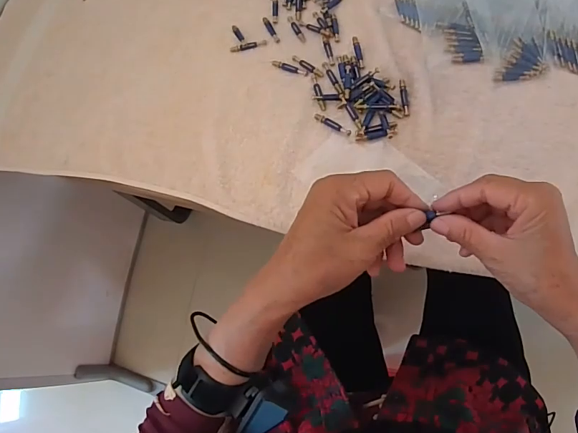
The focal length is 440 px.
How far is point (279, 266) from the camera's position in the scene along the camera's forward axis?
11.47 inches

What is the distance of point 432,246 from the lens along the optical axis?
1.195ft

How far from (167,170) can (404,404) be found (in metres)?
0.35

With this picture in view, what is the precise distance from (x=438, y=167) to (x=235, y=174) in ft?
0.62

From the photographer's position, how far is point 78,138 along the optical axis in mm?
469

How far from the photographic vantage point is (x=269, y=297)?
28.7 centimetres

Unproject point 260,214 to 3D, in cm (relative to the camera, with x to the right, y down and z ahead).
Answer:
(-2.6, -0.2, 40.5)

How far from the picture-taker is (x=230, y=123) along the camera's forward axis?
0.43 metres

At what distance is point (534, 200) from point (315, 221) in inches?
5.58

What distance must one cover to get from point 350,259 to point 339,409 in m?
0.27

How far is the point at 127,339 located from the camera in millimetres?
1243

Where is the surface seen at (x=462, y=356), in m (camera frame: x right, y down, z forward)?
(0.214, 0.180, 0.506)

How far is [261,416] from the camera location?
318 mm

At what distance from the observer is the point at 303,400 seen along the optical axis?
0.51 m

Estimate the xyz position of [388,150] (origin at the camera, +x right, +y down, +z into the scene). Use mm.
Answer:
(91, -61, 397)

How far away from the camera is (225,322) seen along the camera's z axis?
0.31 meters
